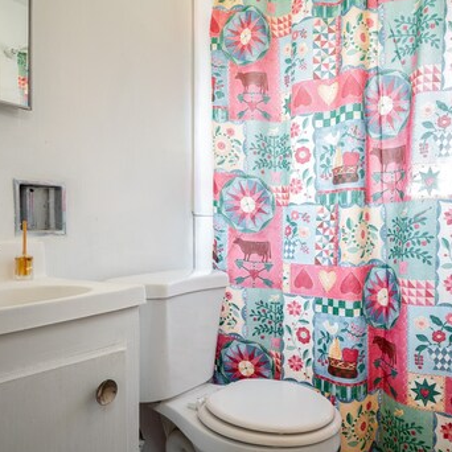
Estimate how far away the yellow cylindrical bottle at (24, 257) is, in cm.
102.8
